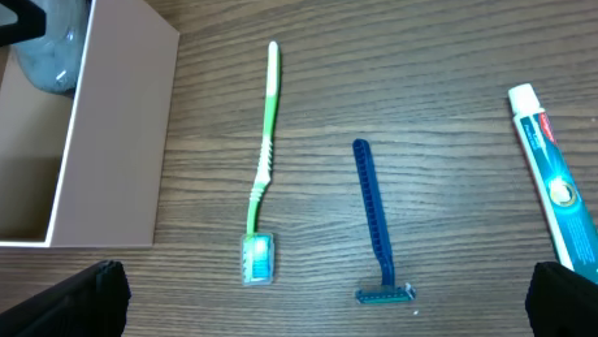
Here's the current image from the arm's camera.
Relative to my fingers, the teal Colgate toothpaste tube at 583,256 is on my right.
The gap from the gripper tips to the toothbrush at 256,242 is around 21.8 cm.
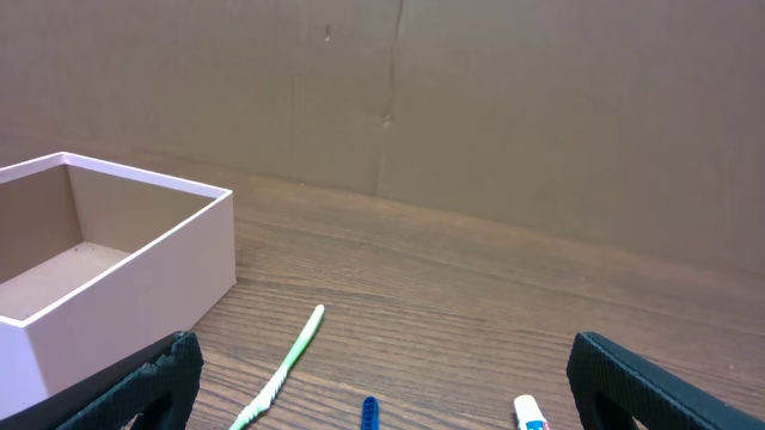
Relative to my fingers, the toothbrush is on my left.
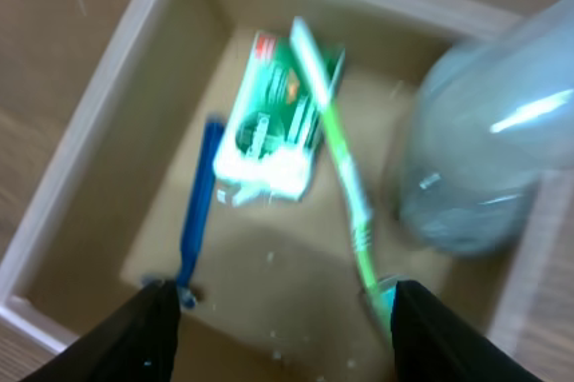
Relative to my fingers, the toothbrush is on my right.
